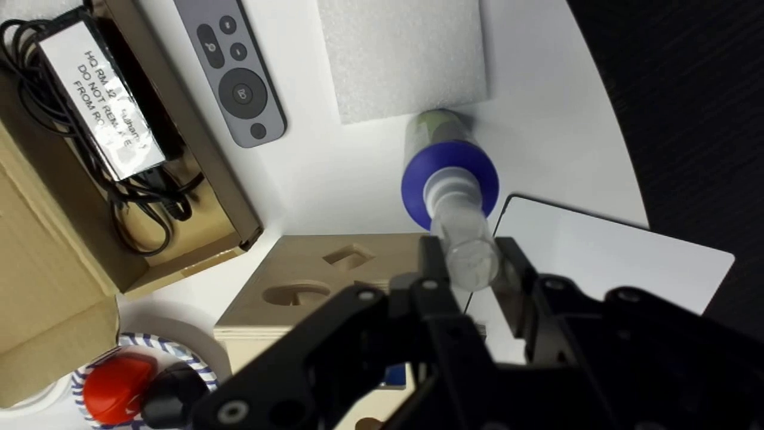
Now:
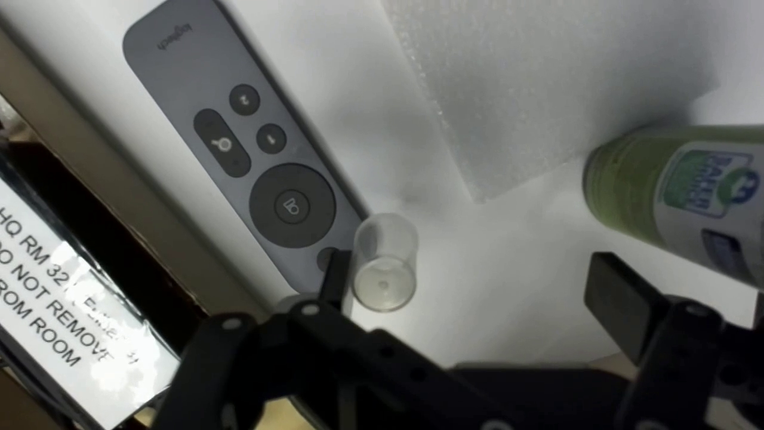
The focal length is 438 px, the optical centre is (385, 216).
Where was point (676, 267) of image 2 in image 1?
hidden
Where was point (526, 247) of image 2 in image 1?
[370, 156]
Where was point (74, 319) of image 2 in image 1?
[114, 117]
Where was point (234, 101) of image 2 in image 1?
[221, 24]
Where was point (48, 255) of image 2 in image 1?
[107, 81]
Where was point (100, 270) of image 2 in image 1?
[132, 96]
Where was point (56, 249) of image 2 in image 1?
[112, 79]
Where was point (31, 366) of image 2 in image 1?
[89, 135]
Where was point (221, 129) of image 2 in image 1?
[211, 38]
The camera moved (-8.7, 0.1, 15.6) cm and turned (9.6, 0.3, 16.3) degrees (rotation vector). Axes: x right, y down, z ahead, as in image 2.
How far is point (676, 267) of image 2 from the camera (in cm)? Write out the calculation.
Same point in image 1: hidden, so can't triangulate
Depth by eye ≈ 21.5 cm
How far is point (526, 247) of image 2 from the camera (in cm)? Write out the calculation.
Same point in image 1: (370, 156)
Lens distortion: small
Corrected for the turn = (370, 156) rotated by (-9.6, -0.3, -16.3) degrees = (362, 236)
Disparity in x = 362 − 526 = -164 px
Pixels from centre = 362 − 385 = -23 px
Depth = (focal length × move right − pixels from centre × move ahead) ÷ disparity = (438 × (-8.7) − (-23) × 15.6) ÷ (-164) = (-3810.6 − (-358.8)) ÷ (-164) = -3451.8 ÷ (-164) = 21.0 cm
